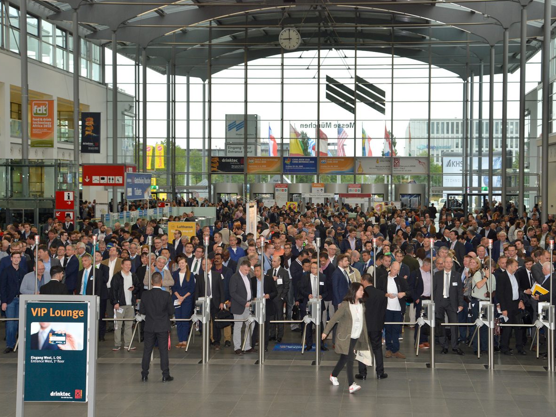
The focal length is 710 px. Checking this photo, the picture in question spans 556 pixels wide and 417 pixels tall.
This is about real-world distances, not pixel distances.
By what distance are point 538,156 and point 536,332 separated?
1222 inches

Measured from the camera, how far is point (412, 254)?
1482cm

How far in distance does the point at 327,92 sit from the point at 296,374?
33375mm

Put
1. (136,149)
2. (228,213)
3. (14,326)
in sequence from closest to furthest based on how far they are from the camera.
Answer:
(14,326)
(228,213)
(136,149)

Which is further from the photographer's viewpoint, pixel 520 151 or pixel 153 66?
pixel 153 66

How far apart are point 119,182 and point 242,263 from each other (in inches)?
572

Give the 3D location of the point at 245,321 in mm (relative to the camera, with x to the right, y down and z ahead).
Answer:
(-551, 1892, 12057)

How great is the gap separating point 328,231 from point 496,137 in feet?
85.6

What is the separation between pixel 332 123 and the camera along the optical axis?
140 feet

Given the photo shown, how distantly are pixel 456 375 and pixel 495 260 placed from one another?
22.4 ft

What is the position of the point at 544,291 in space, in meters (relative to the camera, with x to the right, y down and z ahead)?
(4.09, 1.28, 10.85)

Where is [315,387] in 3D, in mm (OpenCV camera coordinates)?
(525, 2488, 9956)

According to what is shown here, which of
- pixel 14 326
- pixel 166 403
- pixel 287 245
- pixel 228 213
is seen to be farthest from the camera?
pixel 228 213

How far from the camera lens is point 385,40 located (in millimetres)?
42389

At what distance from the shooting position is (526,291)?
37.4 ft

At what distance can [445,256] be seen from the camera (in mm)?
12214

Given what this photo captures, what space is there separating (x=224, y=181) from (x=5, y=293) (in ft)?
105

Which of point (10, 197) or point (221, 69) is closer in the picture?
point (10, 197)

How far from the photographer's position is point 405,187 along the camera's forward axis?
40940 mm

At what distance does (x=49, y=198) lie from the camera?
989 inches

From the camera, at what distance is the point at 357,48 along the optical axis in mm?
42499

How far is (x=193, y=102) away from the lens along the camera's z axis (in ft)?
143
